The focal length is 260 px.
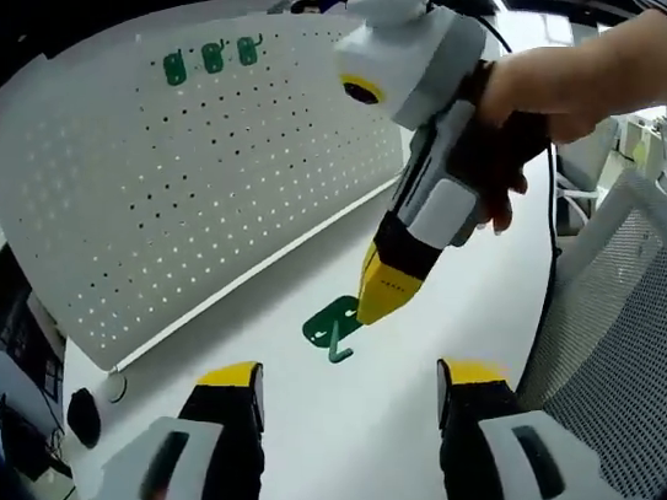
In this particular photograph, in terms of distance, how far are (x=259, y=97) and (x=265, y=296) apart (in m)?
0.273

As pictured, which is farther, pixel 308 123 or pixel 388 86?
pixel 308 123

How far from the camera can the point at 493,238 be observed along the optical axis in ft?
1.099

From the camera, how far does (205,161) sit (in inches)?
11.28

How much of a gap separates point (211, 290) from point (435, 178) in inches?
13.54

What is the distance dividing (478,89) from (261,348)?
0.300m

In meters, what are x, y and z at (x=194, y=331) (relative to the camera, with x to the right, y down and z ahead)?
(-0.193, 0.113, 0.312)

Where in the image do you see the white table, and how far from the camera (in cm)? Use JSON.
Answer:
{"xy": [321, 453], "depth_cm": 16.7}

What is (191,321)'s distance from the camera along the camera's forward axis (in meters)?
0.329

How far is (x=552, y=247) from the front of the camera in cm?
28.1

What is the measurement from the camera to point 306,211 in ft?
1.396

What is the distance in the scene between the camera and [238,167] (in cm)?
32.1

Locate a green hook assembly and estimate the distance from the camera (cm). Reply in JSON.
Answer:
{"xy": [331, 335], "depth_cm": 27.1}

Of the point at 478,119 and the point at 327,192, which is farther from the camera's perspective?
the point at 327,192

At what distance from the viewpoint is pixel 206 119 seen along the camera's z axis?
26.7cm

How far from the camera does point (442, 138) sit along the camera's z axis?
0.099 meters

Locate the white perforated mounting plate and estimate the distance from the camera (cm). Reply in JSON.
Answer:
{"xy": [198, 183], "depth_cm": 29.0}

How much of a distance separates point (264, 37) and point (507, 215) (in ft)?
1.208

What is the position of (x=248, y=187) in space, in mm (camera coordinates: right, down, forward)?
(-119, -86, 342)

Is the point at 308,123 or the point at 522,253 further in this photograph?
the point at 308,123
